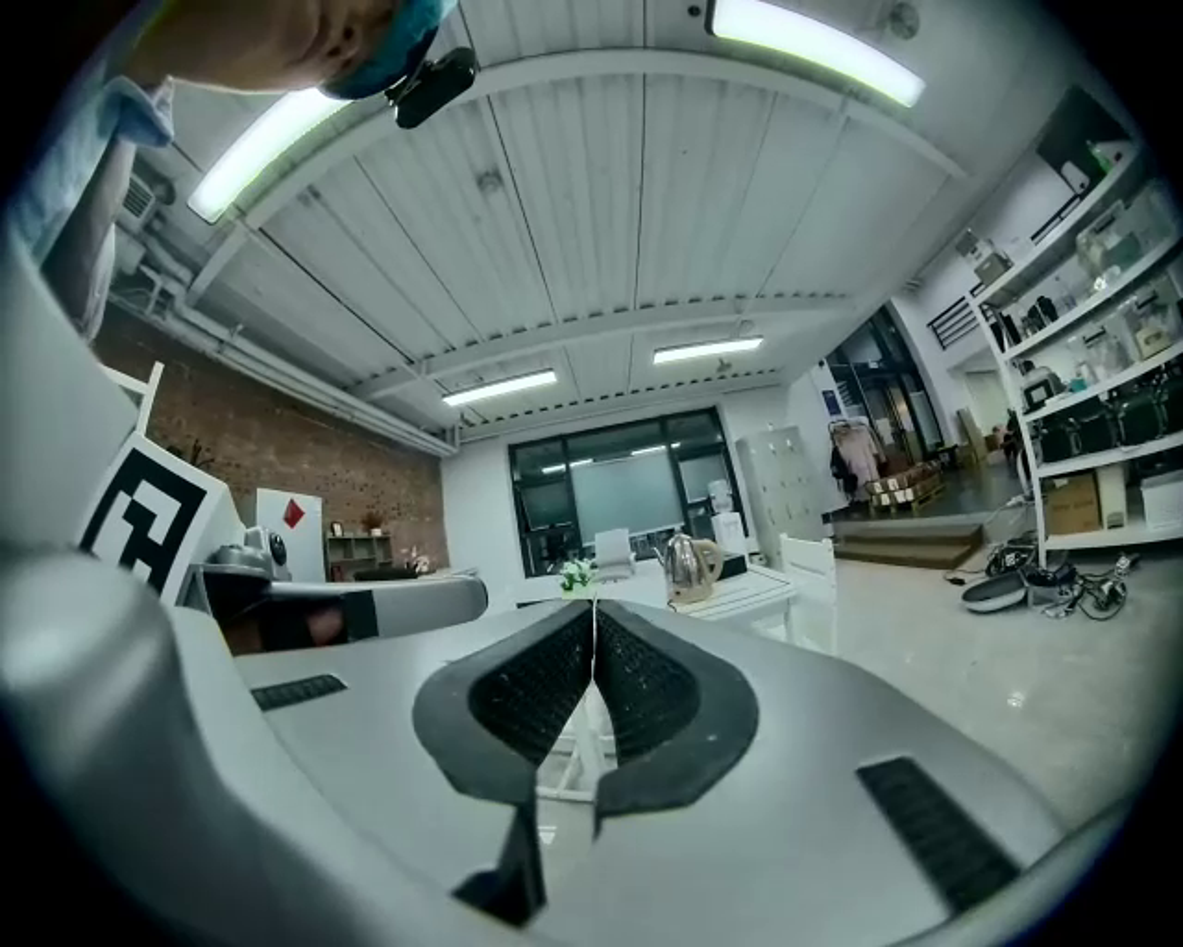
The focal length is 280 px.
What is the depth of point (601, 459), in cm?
449.8
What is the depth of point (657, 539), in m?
4.184
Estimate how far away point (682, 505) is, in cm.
423.7
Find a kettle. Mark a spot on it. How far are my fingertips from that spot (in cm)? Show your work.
Where the fingertips would meet: pixel (576, 596), depth ≈ 10.7 cm
Kettle: pixel (692, 578), depth ≈ 81.2 cm
Ahead = object depth - fingertip depth = 81.2 - 10.7 = 70.5 cm
Right of the fingertips ≈ 31.3 cm
Down from the fingertips ≈ 30.2 cm
Distance = sqrt(ahead^2 + right^2 + down^2) = sqrt(70.5^2 + 31.3^2 + 30.2^2) = 82.8 cm
